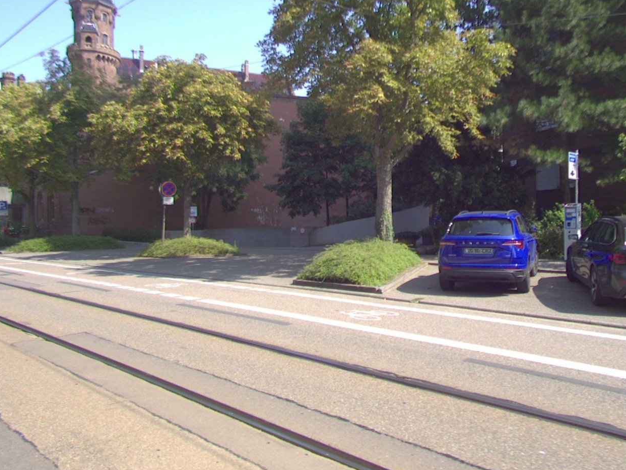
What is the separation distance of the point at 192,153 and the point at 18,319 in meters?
14.7

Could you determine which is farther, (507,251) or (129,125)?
(129,125)

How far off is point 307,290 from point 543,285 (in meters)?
5.04

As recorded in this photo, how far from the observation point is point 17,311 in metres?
9.43

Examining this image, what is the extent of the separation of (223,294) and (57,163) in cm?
2383

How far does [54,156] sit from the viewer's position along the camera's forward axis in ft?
110

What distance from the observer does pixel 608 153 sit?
62.8 ft

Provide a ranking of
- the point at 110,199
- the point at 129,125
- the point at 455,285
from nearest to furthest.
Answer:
the point at 455,285
the point at 129,125
the point at 110,199

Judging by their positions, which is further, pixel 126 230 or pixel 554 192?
pixel 126 230

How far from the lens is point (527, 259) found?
363 inches

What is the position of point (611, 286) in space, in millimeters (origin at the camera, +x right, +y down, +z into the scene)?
(4565, 775, 7306)

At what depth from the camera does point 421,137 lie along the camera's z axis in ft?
50.3

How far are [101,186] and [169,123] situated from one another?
24.3 metres

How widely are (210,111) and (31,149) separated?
44.6 ft

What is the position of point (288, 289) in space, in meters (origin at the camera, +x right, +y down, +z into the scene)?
(-0.51, 1.18, 11.52)

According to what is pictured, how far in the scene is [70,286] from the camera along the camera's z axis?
1307cm

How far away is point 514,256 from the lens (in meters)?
9.08

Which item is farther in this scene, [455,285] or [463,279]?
[455,285]

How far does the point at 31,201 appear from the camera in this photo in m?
37.8

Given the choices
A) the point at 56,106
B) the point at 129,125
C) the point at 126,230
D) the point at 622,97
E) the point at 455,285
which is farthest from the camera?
the point at 126,230

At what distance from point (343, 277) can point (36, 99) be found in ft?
89.5

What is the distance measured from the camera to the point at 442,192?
17.2 meters

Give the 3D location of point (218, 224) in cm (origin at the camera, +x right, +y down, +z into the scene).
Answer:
(-801, -94, 4514)
